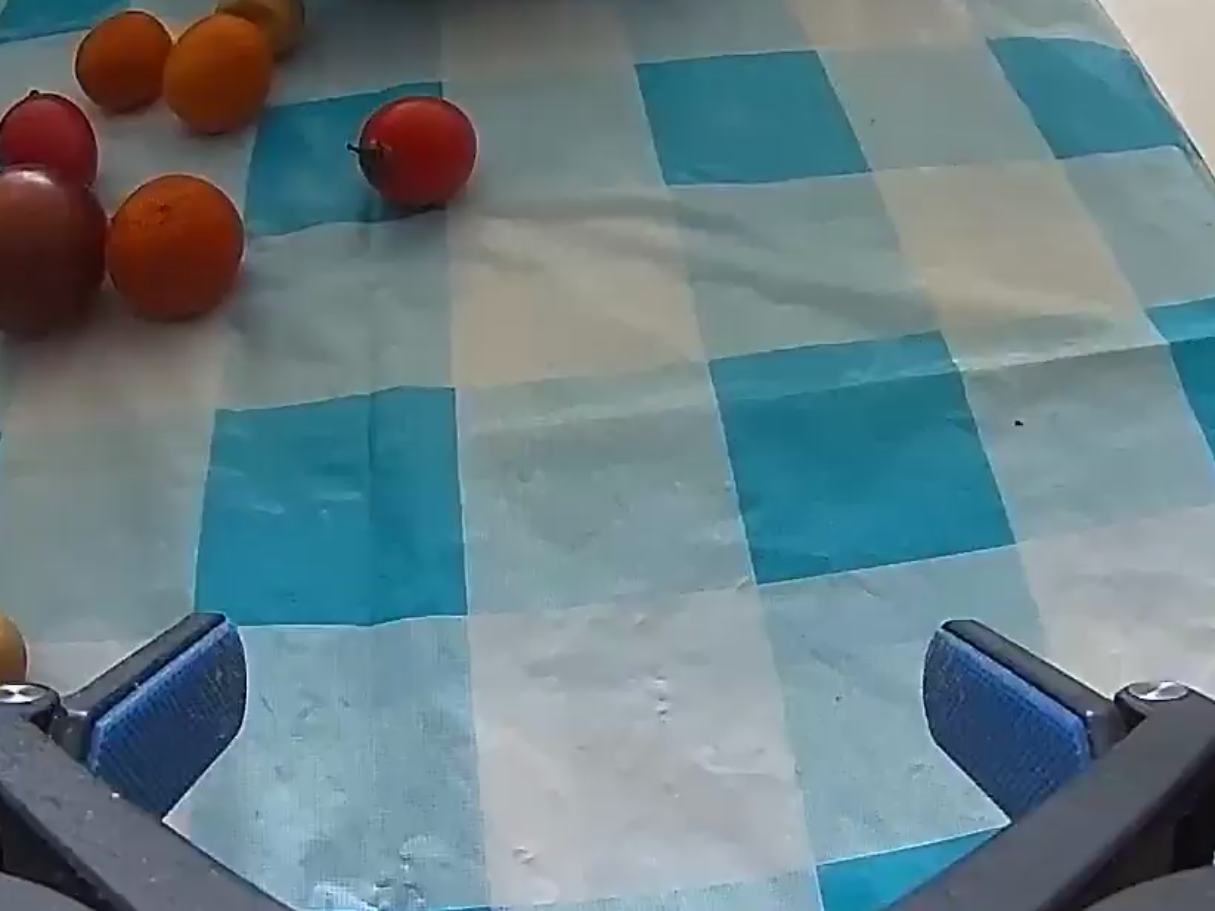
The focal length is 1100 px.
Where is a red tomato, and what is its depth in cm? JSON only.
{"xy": [415, 151], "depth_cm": 26.3}
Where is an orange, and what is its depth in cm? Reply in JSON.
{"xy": [177, 238], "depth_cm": 24.3}
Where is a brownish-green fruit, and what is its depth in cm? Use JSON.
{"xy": [30, 238], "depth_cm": 23.4}
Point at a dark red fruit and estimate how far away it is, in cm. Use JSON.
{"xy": [46, 132], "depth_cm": 27.0}
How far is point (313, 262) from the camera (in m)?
0.266
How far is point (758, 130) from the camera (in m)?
0.294
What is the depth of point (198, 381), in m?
0.243
